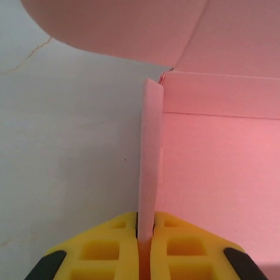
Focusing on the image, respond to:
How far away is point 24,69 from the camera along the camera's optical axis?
106 millimetres

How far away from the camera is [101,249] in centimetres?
7.3

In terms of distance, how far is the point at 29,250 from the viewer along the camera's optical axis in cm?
9.8

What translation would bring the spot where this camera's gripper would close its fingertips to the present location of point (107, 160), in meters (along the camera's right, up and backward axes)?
(-0.017, 0.025, -0.015)

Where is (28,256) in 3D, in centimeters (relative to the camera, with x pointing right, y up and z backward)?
(-4.8, -5.0, -9.7)

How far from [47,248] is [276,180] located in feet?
0.37

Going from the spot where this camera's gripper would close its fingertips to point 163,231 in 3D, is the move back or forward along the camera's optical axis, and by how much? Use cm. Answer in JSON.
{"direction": "back", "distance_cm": 2.0}

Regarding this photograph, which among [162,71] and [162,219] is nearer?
[162,219]

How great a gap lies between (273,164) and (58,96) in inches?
4.41

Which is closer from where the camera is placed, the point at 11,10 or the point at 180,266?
the point at 180,266

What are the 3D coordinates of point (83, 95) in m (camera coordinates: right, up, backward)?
(-0.027, 0.021, -0.110)

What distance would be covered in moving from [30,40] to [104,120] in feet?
0.17

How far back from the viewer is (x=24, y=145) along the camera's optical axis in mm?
102

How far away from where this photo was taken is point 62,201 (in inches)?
4.04

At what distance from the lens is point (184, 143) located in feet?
0.37

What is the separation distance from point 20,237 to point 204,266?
3.11 inches

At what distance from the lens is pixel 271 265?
0.11m

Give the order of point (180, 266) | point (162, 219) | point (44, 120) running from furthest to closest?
point (44, 120) → point (162, 219) → point (180, 266)

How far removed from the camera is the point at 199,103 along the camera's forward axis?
10.4 centimetres

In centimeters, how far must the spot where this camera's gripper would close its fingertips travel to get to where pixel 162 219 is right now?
1.3

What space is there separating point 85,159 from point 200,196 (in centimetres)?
5.7

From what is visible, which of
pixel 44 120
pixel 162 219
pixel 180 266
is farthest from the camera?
pixel 44 120

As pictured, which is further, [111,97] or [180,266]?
[111,97]

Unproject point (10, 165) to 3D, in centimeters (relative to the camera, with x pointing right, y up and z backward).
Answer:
(-5.7, -1.1, -10.0)

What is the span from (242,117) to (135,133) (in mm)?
57

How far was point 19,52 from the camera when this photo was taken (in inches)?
4.18

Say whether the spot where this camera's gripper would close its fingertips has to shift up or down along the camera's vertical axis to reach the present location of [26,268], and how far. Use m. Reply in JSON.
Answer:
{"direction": "down", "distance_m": 0.020}
